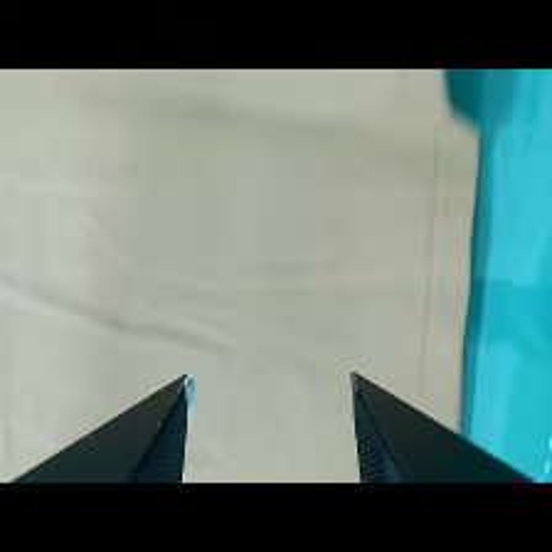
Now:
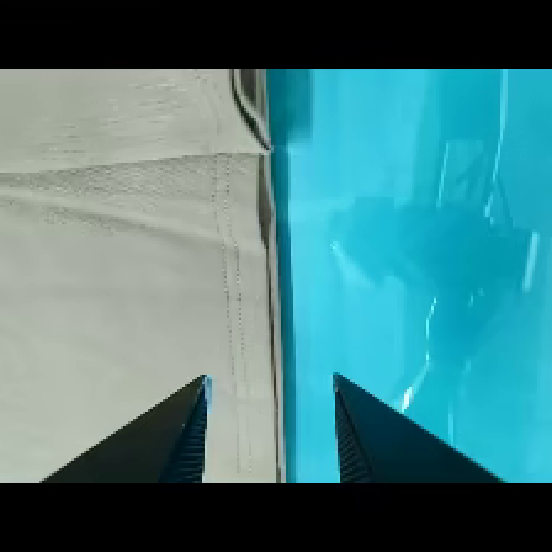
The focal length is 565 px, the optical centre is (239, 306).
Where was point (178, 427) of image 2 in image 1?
on the gripper
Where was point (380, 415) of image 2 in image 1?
on the gripper
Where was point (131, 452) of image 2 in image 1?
on the gripper
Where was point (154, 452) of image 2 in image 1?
on the gripper
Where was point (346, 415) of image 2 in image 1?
on the gripper
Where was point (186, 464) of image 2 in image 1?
on the gripper
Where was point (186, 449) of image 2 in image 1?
on the gripper
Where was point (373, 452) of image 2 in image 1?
on the gripper
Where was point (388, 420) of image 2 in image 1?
on the gripper
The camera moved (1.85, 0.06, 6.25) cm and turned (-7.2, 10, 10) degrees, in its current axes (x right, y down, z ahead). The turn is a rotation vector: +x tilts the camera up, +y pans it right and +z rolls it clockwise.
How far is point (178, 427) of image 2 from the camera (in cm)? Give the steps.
Same point in image 1: it moves with the camera, so can't triangulate
Depth by eye ≈ 13.2 cm
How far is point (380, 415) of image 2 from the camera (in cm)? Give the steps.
Same point in image 1: it moves with the camera, so can't triangulate
Depth by eye ≈ 13.9 cm
